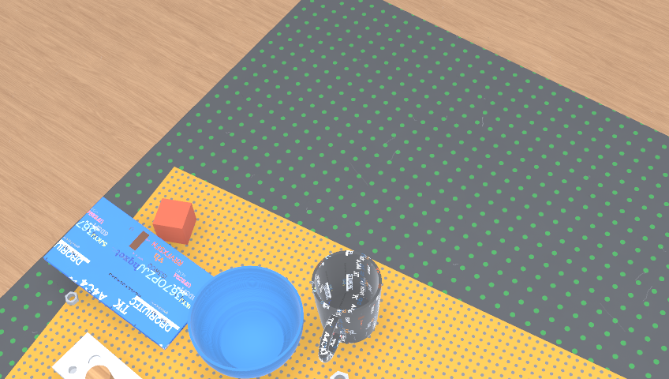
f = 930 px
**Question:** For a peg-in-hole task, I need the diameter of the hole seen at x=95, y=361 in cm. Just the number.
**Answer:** 1.4

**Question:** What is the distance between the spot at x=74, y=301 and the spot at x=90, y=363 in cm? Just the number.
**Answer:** 8.1

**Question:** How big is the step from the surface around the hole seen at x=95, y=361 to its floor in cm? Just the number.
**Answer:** 0.3

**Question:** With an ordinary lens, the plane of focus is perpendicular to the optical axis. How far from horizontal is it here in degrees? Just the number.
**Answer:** 34

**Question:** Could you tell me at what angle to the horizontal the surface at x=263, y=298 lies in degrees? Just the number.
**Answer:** 56

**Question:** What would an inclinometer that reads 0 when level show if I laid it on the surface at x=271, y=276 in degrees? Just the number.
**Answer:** 84

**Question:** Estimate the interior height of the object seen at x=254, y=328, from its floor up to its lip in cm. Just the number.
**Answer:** 5.8

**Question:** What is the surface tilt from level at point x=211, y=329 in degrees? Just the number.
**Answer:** 56

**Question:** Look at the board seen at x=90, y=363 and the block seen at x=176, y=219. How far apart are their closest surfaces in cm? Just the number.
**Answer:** 13.6

